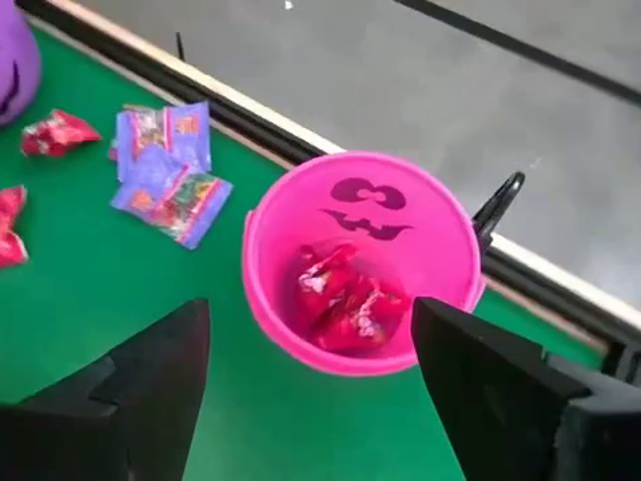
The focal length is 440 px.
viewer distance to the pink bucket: 13.6 inches.
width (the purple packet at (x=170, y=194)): 2.7 inches.
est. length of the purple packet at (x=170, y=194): 3.8 inches.
